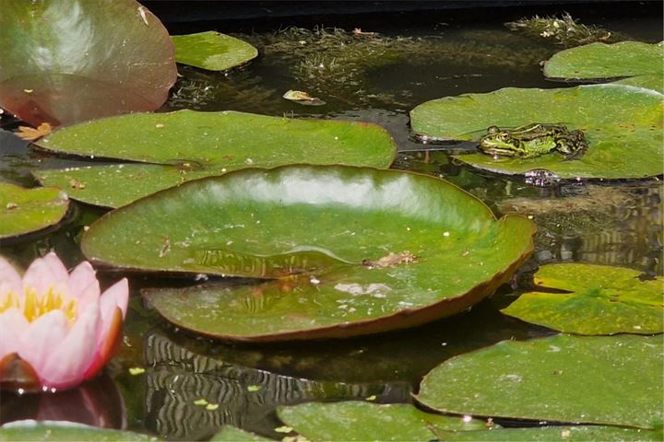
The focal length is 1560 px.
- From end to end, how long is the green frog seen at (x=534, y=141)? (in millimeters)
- about 70 millimeters
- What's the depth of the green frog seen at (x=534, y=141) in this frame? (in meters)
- about 1.021 meters
